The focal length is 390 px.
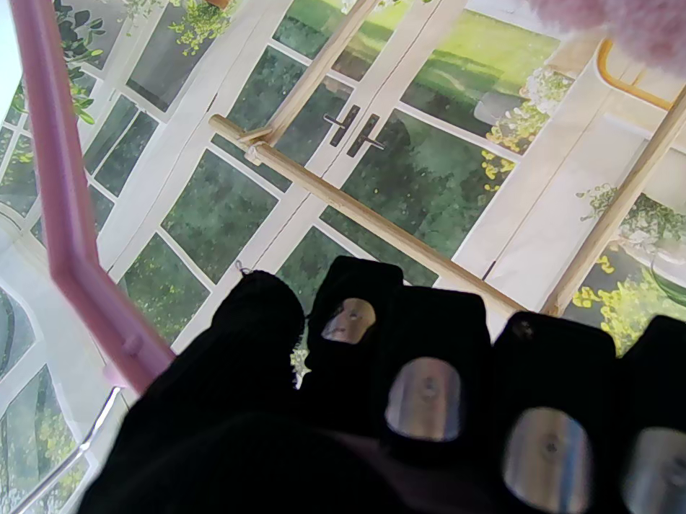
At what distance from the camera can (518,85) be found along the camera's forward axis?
503mm

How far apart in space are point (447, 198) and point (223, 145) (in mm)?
421

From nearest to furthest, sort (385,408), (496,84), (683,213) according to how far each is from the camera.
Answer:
(385,408) → (683,213) → (496,84)

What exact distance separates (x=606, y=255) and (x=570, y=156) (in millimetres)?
128

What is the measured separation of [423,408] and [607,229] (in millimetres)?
301

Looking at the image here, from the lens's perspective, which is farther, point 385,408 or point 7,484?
point 7,484

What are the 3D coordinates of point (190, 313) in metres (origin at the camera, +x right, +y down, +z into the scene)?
(-0.239, 0.090, 0.662)

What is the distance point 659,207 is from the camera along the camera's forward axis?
0.423 metres

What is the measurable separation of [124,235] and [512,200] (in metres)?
0.685

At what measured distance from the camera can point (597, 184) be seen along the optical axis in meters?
0.432

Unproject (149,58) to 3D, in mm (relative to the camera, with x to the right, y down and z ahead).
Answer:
(-402, -417, 881)

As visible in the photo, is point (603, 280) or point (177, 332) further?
point (177, 332)

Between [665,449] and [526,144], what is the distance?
0.487 meters

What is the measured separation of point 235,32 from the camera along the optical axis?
784 millimetres

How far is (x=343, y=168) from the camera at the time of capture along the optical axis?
60.0 centimetres

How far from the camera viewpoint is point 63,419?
0.694 m

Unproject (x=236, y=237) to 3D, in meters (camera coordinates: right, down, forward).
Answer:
(-0.166, -0.032, 0.657)

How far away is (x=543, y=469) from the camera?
0.227ft

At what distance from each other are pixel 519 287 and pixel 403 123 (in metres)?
0.288

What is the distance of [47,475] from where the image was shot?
26.66 inches

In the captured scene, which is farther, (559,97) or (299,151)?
(299,151)

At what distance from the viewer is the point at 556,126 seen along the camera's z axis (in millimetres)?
469

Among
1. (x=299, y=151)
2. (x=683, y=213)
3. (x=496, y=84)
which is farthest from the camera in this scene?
(x=299, y=151)
